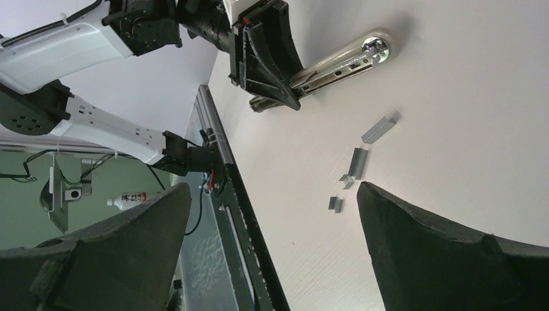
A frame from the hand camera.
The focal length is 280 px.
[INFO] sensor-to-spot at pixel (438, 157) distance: 238 mm
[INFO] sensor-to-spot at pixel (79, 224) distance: 1070 mm
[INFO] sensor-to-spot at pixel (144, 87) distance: 830 mm
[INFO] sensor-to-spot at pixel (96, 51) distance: 363 mm
